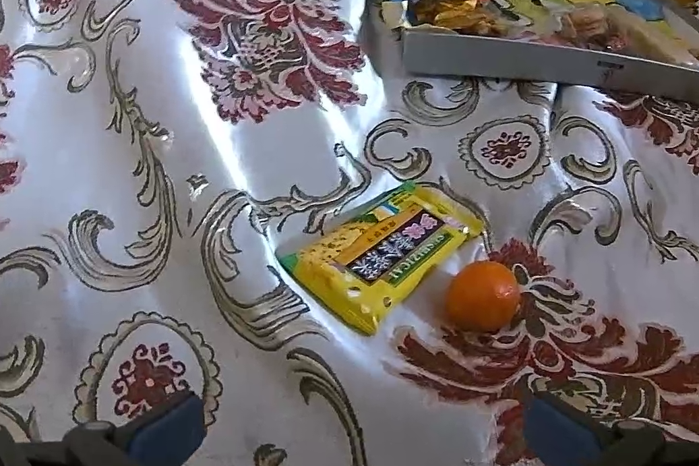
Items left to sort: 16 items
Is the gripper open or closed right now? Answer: Open
Range to the orange near (480, 294) (centimeters)? Just the number. Answer: 24.0
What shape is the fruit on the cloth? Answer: Round, like a ball
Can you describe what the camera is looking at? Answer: A small orange fruit and a shiny yellow packet lie on a pale patterned cloth with red and grey-green floral designs. A shallow box holding assorted wrapped items is at the top right, and two dark gripper tips show at the bottom edge.
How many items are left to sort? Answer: There are 16 items left to sort.
